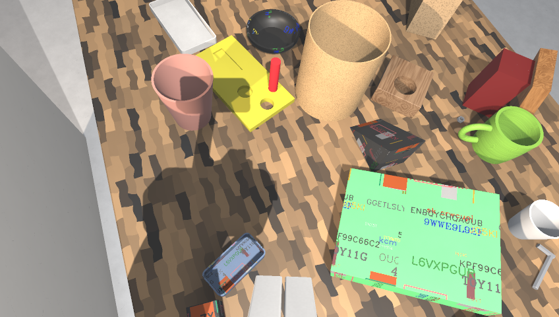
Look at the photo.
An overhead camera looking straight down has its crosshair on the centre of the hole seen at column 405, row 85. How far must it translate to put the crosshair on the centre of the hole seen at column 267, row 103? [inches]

Approx. 8.8 inches.

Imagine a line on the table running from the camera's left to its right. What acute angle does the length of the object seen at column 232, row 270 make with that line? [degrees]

Approx. 45 degrees.

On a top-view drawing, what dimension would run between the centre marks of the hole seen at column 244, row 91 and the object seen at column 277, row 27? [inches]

Approx. 5.2 inches.

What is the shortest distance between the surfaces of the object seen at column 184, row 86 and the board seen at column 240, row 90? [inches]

Approx. 0.8 inches.

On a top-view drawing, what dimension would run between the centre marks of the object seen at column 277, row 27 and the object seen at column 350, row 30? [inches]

Approx. 5.7 inches.

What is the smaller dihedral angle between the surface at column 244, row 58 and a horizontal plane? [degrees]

Approx. 0 degrees.

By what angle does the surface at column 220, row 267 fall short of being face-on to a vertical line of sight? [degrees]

Approx. 1 degree.

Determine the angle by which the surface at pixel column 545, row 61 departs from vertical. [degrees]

Approx. 74 degrees.

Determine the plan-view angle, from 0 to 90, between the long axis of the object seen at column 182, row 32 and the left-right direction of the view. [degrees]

Approx. 56 degrees.

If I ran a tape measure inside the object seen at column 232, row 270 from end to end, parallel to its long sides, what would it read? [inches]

Approx. 2.9 inches.

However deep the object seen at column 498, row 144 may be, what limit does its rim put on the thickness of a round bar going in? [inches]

Approx. 2.4 inches.

